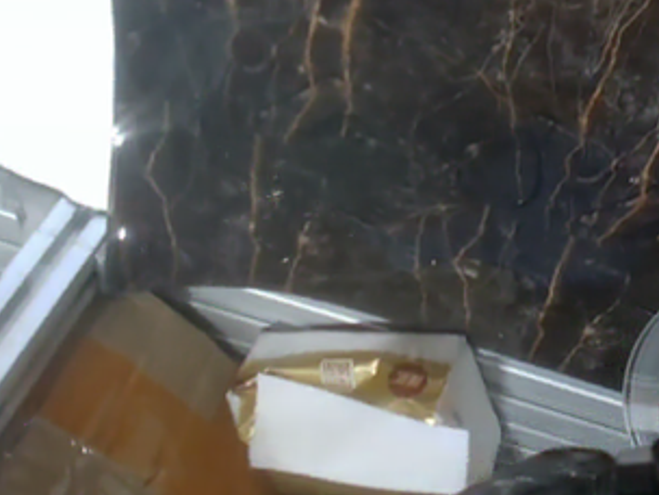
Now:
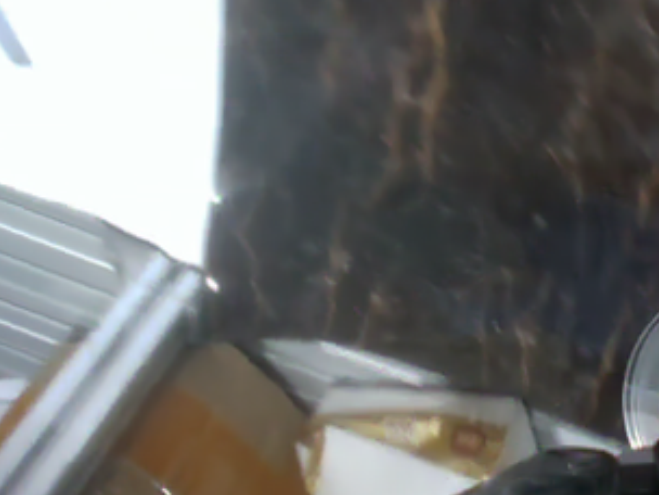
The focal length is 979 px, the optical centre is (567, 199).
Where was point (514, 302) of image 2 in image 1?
[451, 236]
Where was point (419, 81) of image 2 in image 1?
[334, 2]
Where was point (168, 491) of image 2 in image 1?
[88, 449]
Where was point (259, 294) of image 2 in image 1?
[173, 238]
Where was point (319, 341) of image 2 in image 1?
[244, 286]
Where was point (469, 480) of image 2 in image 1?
[413, 427]
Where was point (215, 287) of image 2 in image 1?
[124, 233]
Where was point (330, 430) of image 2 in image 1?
[263, 378]
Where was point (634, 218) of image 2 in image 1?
[572, 144]
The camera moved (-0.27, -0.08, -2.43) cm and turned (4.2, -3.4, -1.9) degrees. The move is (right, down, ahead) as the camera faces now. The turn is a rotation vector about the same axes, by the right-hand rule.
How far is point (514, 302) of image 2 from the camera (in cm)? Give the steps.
Match in image 1: (451, 236)
Lens distortion: small
Corrected for the turn = (451, 236) rotated by (-4.2, 3.4, 1.9) degrees = (507, 305)
Parallax in x = 507 - 514 = -7 px, too small to triangulate
Depth by eye ≈ 49.0 cm
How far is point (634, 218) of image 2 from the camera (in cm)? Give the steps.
Match in image 1: (572, 144)
Lens distortion: small
Corrected for the turn = (572, 144) rotated by (-4.2, 3.4, 1.9) degrees = (631, 217)
Parallax in x = 631 - 634 = -3 px, too small to triangulate
Depth by eye ≈ 44.0 cm
